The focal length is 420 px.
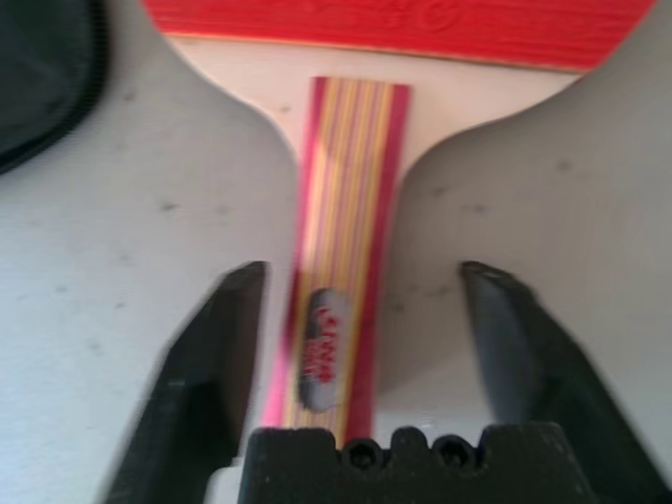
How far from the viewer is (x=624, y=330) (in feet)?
0.402

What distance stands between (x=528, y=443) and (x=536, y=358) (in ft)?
0.090

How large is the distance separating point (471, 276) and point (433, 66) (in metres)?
0.060

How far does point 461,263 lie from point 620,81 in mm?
66

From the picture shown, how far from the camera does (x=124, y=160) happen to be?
0.144 m

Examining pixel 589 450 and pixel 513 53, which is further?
pixel 513 53

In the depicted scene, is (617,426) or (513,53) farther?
(513,53)

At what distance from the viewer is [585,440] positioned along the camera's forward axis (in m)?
0.075

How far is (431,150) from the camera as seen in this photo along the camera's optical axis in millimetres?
126

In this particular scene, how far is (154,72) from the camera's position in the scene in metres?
0.138

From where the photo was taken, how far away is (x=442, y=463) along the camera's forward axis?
0.060 m

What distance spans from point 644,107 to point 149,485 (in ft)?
0.483

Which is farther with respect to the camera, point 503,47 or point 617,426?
point 503,47

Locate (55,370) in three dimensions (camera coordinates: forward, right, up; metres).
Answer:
(0.161, -0.108, -0.047)

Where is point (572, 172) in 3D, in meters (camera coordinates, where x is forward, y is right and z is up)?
(0.120, 0.070, 0.023)

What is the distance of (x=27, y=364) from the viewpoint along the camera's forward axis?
16.2 centimetres

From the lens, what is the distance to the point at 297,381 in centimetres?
11.6

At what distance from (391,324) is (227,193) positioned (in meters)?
0.069

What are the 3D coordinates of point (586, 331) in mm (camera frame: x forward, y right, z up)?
(125, 77, -24)

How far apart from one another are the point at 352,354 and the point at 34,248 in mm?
128

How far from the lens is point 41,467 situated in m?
0.168
